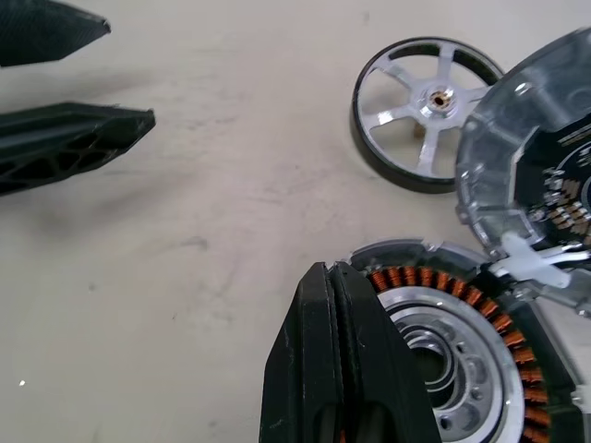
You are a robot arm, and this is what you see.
What depth does the camera see the point at (482, 157) at?
Answer:
Approximately 9.8 cm
Point to any motor housing, then give the depth in centimeters.
Answer:
(444, 355), 11.4 cm
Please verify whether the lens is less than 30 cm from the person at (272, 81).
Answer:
I can't spot any person.
